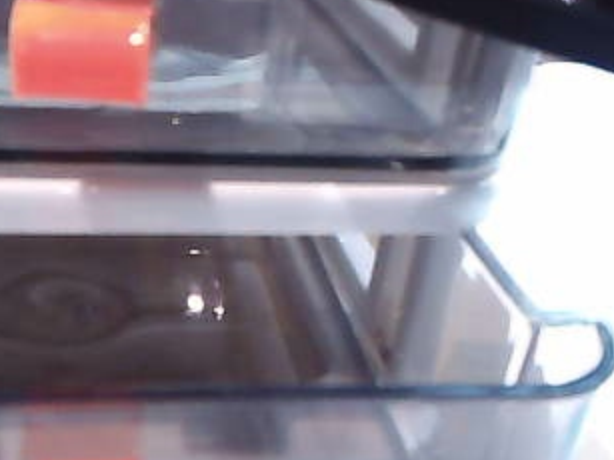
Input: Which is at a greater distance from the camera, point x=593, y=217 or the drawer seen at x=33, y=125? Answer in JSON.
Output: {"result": "point x=593, y=217"}
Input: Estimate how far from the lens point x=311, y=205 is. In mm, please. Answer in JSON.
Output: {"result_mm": 121}
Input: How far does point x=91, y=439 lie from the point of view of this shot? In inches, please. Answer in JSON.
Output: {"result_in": 4.4}
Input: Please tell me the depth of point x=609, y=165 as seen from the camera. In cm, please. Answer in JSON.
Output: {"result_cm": 60.9}
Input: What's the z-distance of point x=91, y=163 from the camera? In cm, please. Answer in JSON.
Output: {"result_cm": 11.3}
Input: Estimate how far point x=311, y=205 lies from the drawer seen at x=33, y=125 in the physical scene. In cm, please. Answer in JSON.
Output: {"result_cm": 3.8}
